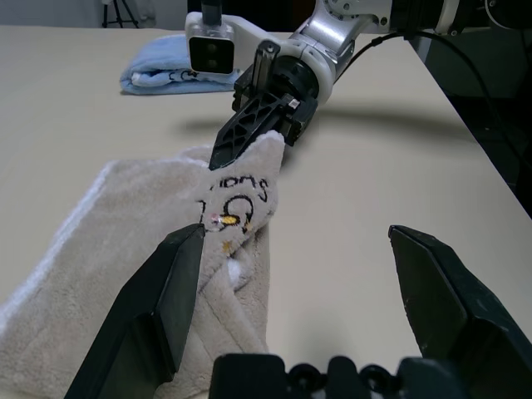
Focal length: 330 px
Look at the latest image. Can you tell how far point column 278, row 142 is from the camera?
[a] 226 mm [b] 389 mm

a

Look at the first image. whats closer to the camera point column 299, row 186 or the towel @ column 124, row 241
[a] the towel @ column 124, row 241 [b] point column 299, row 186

a

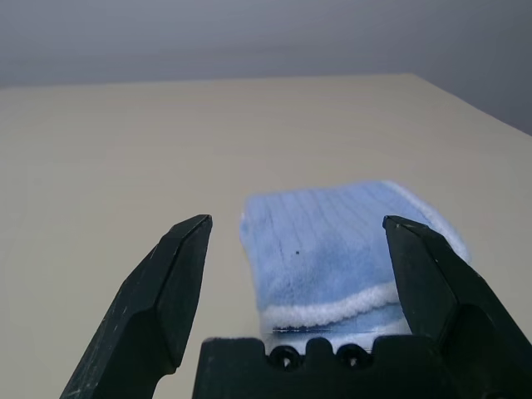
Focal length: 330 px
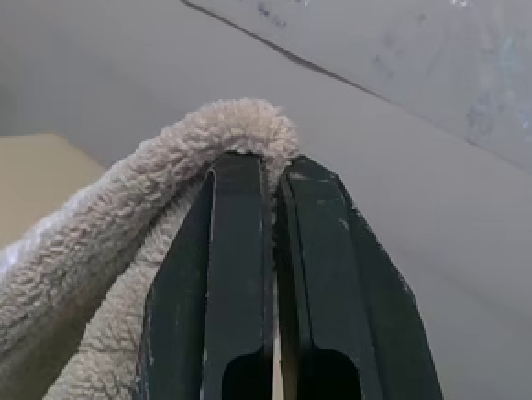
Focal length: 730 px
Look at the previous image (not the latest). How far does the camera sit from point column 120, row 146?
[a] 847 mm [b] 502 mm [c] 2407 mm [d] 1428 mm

b

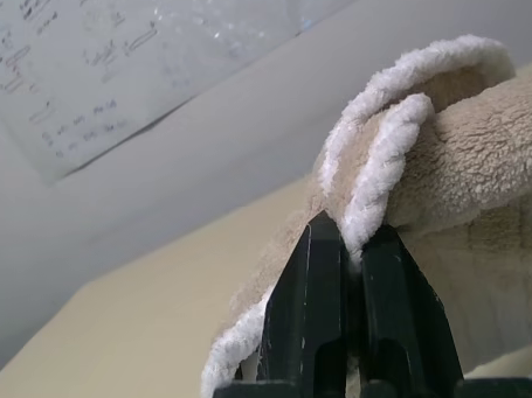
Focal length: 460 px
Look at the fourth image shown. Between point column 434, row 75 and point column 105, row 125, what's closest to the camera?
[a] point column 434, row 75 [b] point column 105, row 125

a

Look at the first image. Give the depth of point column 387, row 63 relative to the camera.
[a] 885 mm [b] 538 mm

b

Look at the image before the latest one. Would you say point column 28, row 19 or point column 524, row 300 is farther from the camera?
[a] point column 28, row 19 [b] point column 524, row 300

a

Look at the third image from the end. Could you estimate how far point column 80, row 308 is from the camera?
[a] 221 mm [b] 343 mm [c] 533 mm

a

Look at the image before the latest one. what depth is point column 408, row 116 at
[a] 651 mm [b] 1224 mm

b

